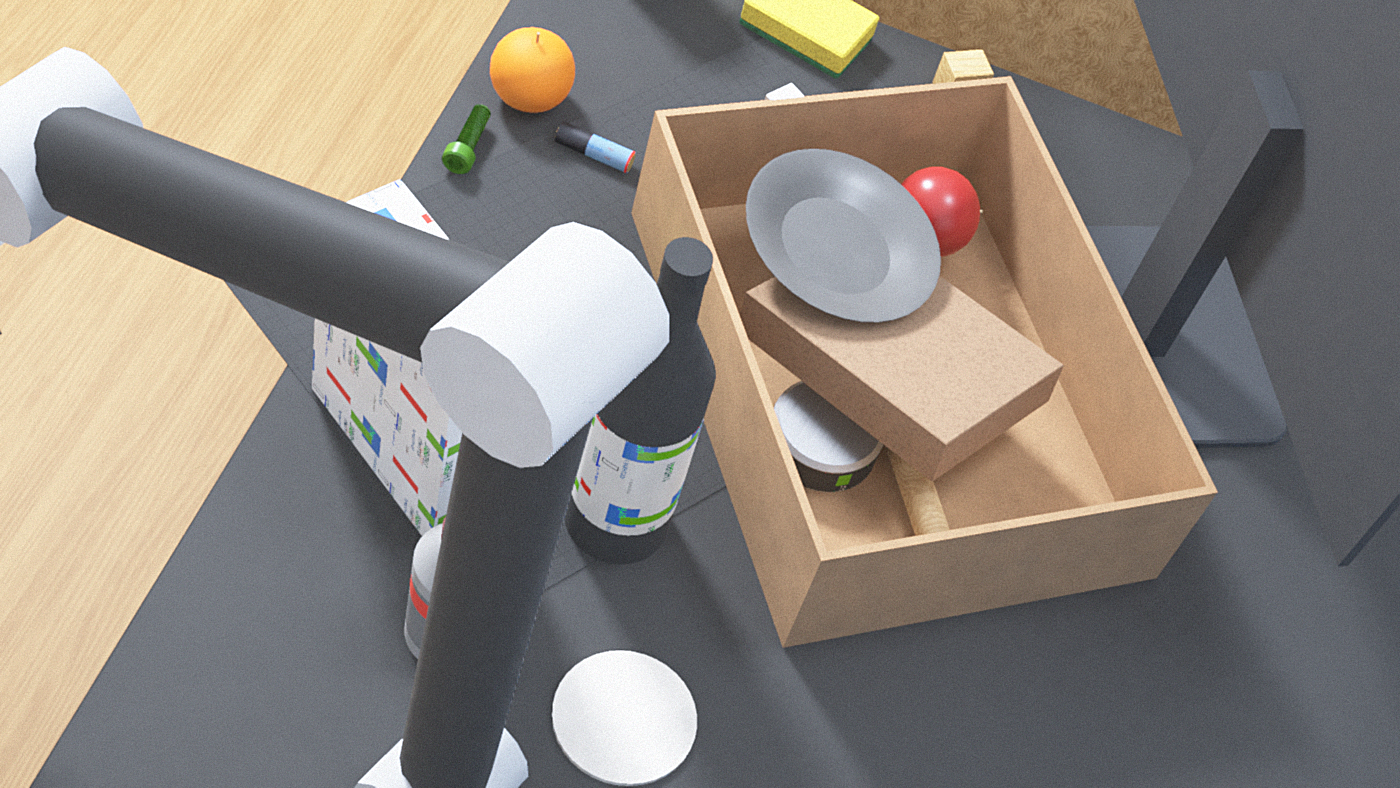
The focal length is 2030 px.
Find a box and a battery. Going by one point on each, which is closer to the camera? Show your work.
Box: at (909, 370), depth ≈ 146.5 cm
Battery: at (595, 147), depth ≈ 164.7 cm
Depths: 146.5 < 164.7
Answer: box
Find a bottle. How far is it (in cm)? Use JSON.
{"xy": [648, 428], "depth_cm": 130.6}
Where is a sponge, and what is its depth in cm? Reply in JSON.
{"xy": [813, 29], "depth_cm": 175.3}
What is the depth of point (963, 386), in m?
1.464
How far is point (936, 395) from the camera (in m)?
1.450
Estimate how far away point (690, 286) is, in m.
1.224
